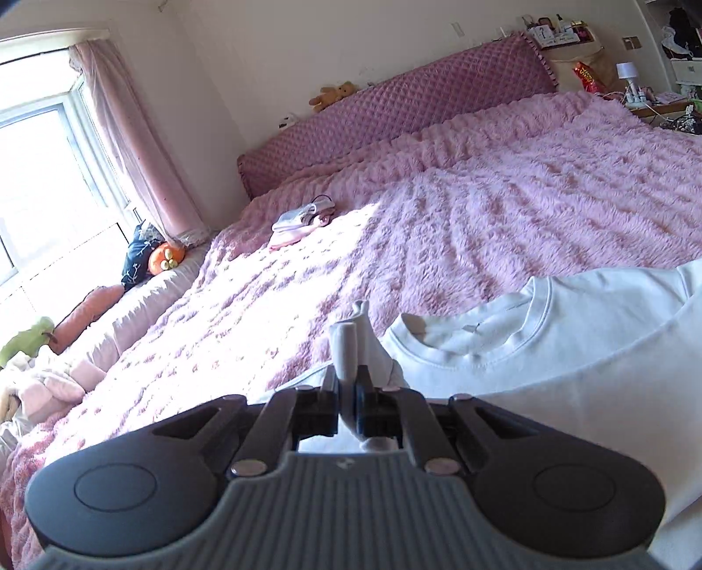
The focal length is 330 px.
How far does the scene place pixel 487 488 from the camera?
0.048 meters

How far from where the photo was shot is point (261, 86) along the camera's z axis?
2.020 meters

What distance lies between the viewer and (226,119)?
2.129 meters

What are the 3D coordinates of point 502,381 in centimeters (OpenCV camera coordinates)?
(13.4, 7.5, 25.7)

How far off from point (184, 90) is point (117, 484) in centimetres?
248.5

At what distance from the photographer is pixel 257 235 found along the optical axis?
149.5 cm

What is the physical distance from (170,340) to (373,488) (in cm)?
95.2

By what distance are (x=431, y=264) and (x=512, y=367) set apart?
0.928 ft

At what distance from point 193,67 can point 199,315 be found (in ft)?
7.057

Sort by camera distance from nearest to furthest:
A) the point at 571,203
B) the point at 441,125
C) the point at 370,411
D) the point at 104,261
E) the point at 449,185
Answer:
the point at 370,411 → the point at 571,203 → the point at 449,185 → the point at 441,125 → the point at 104,261

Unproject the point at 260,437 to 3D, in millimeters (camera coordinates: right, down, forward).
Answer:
(-20, 32, 68)

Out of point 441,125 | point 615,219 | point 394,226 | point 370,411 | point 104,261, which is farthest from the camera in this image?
point 104,261

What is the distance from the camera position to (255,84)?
2.021m

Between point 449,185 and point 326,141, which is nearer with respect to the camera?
point 449,185

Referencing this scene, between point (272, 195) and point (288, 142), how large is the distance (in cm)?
50.6

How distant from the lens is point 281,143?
2.017 meters

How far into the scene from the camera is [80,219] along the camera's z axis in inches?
65.07

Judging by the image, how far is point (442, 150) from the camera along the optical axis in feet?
4.326

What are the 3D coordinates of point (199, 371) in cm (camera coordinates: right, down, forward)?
(-28.0, 14.4, 57.1)

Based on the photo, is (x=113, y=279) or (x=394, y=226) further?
(x=113, y=279)

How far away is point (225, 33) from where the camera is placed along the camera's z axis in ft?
5.982

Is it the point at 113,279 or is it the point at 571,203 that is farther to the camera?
the point at 113,279

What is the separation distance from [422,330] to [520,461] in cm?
33.3
